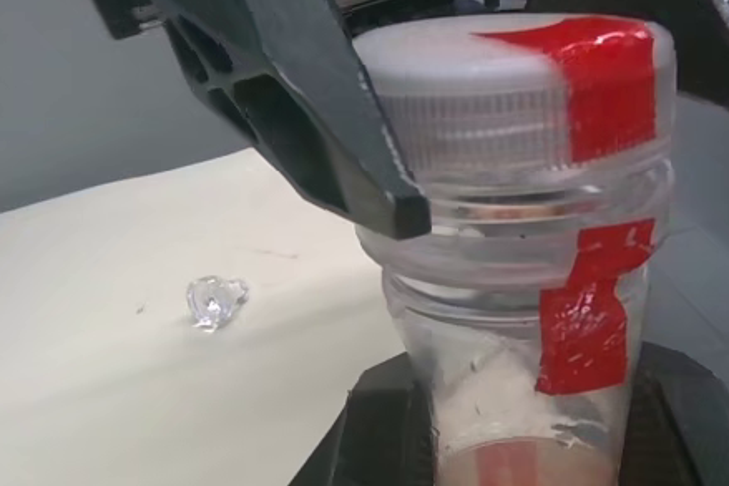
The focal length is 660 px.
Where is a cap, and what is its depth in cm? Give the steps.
Location: (497, 100)
Endpoints: (381, 101), (673, 101)
Size in the image = 673 - 381 = 292 px
Actual size ≈ 2.9 cm
Depth = focal length · actual size / size in the image = 660 · 2.9 / 292 = 6.6 cm
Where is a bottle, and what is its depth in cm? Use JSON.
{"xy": [530, 120], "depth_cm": 6.0}
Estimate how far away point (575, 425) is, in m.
0.076
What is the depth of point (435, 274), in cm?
7.1
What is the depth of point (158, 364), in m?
0.375
